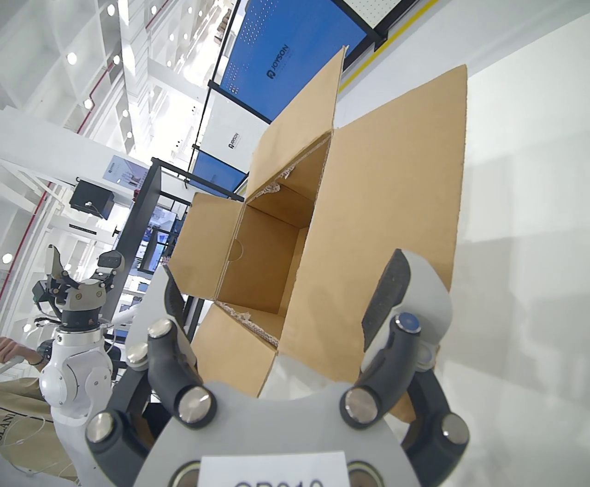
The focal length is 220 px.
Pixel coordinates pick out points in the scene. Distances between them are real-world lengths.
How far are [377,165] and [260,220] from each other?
1.200 feet

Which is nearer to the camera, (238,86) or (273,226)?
(273,226)

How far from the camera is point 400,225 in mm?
144

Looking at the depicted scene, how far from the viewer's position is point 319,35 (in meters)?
1.904

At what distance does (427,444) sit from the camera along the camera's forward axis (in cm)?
6.1

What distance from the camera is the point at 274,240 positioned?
20.77 inches

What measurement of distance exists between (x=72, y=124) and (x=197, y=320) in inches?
212.44

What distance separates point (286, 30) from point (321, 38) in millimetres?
321

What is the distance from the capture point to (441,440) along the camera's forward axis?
0.060m

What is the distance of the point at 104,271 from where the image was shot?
1.415ft

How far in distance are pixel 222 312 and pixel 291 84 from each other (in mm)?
2825

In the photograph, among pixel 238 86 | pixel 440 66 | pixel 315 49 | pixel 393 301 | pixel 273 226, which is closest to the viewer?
pixel 393 301

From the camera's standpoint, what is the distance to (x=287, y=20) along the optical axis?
1827 millimetres

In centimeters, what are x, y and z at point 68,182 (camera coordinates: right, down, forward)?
(-317.2, -90.0, 308.0)

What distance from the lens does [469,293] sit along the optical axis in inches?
8.67

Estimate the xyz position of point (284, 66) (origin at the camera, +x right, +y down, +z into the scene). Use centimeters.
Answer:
(-3.0, -187.6, 225.4)

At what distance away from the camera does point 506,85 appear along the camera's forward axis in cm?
23.6

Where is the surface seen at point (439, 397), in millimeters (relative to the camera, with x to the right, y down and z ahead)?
(52, 52, 72)

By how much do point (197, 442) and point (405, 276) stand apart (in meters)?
0.083

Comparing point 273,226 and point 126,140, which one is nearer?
point 273,226

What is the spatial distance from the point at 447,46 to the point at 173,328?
1.905 m

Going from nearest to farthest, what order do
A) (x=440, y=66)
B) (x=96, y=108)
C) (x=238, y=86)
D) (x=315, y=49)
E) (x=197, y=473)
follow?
(x=197, y=473), (x=440, y=66), (x=315, y=49), (x=238, y=86), (x=96, y=108)

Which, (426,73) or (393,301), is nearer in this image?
(393,301)
